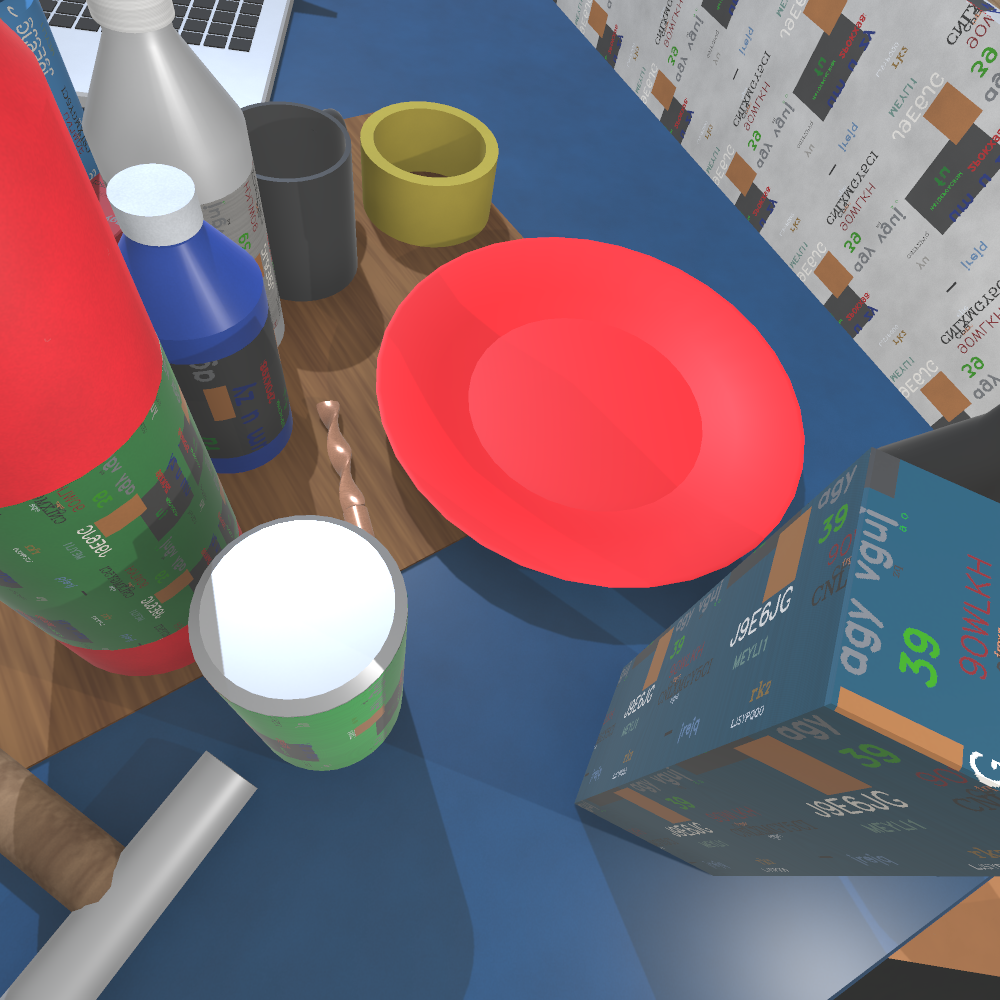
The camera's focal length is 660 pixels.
Q1. please estimate depth for the mug at (305, 204)
In millimetres, please.
A1. 364 mm

Q2. Report the depth value at the box at (825, 695). In millimetres, please.
A2. 128 mm

Q3. Estimate depth: the bottle at (205, 315). In millimetres, please.
A3. 266 mm

